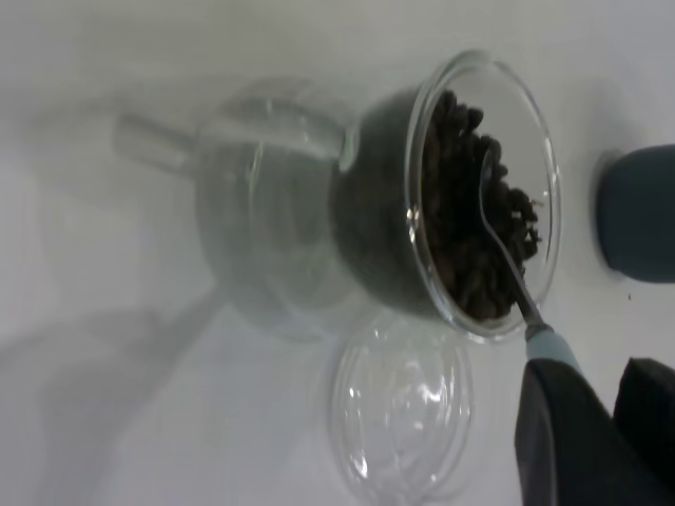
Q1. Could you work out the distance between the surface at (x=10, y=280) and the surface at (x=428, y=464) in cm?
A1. 20.1

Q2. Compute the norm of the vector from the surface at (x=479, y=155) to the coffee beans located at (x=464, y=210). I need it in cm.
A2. 2.0

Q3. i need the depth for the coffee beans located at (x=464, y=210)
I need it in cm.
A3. 19.8

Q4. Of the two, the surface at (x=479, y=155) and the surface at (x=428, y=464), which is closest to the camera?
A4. surface at (x=479, y=155)

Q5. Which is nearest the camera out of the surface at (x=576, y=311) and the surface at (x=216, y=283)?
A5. surface at (x=216, y=283)

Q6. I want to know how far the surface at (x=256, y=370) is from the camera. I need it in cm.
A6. 23.4

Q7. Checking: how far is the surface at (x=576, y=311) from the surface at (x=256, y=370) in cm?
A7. 26.0

